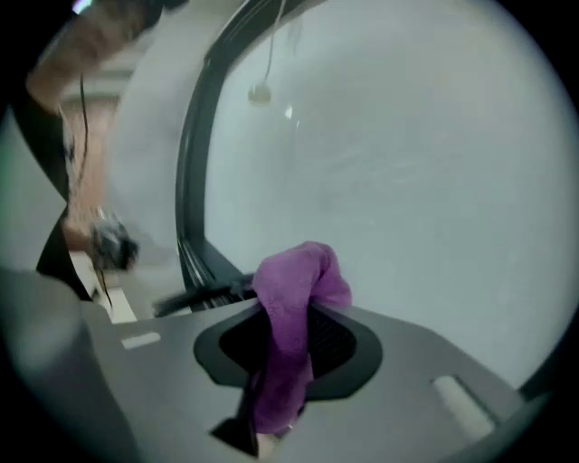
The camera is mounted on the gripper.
Is the spot at pixel 347,278 nearer to the point the photo was taken from than the spot at pixel 283,332?
Nope
i need the depth for the spot at pixel 307,338
(in m) Number only.
0.081
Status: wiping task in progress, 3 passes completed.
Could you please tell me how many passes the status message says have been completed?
The status message says that 3 passes have been completed.
From this vantage point, how far off is the cloth at 292,316 (m)? Number only.
0.080
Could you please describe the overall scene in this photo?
A gripper in the foreground holds a soft purple cloth in front of a large, pale, smooth surface with a dark frame along its left side. At the left, part of a person in dark clothing can be seen, and a cord hangs down near the top. The corners of the view are darkened by the round edge of the lens.
The spot at pixel 329,240 and the spot at pixel 298,310: which of them is farther from the lens?
spot at pixel 329,240
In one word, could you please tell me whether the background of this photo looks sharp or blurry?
Blurry
